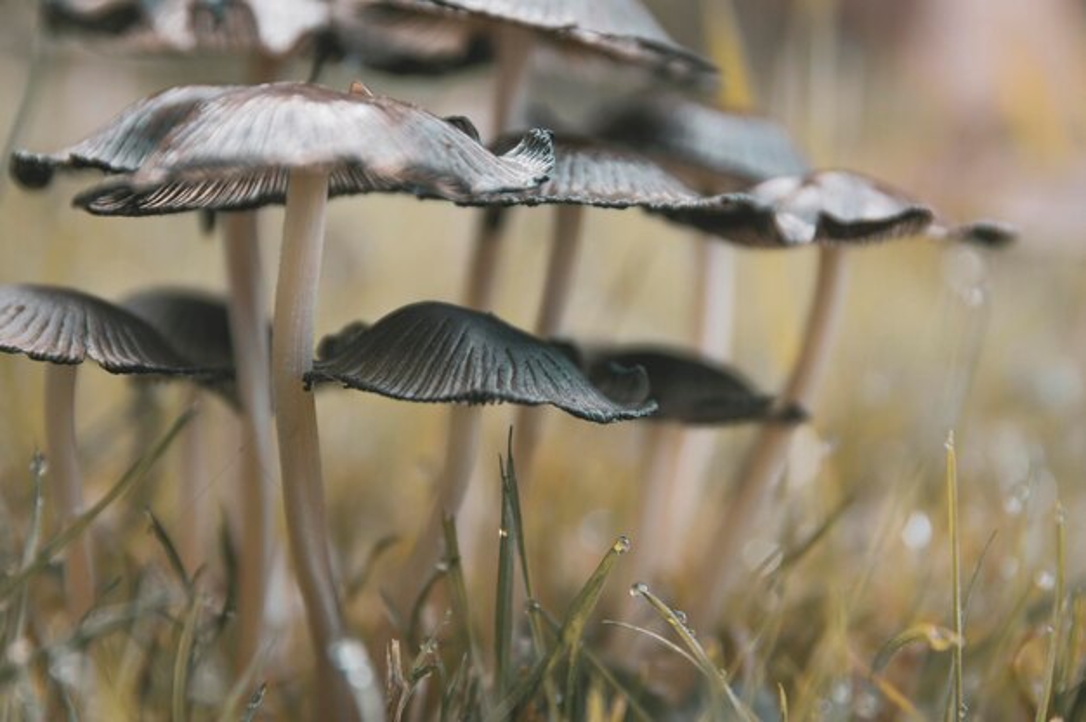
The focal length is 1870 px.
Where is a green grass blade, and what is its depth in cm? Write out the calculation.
Position in the image: (503, 594)
Opposite edges: (500, 698), (510, 457)
Size in the image = sqrt((510 - 500)^2 + (698 - 457)^2) = 241 px
Real size ≈ 2.1 cm
Depth = focal length * real size / size in the image = 1870 * 2.1 / 241 = 16.3 cm
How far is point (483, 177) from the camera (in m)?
0.151
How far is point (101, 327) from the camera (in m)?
0.167
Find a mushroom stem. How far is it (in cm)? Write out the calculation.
Position in the image: (252, 427)
Opposite edges: (245, 212), (248, 663)
Size in the image = sqrt((248 - 245)^2 + (663 - 212)^2) = 451 px
Real size ≈ 4.7 cm
Depth = focal length * real size / size in the image = 1870 * 4.7 / 451 = 19.5 cm
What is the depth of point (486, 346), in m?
0.163
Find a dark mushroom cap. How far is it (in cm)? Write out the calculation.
Position in the image: (313, 139)
Opposite edges: (77, 198), (549, 143)
Size in the image = sqrt((549 - 77)^2 + (198 - 143)^2) = 475 px
Real size ≈ 3.8 cm
Depth = focal length * real size / size in the image = 1870 * 3.8 / 475 = 15.0 cm
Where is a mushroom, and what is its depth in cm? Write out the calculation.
Position in the image: (800, 226)
Opposite edges: (700, 618), (849, 174)
Size in the image = sqrt((849 - 700)^2 + (618 - 174)^2) = 468 px
Real size ≈ 4.7 cm
Depth = focal length * real size / size in the image = 1870 * 4.7 / 468 = 18.8 cm
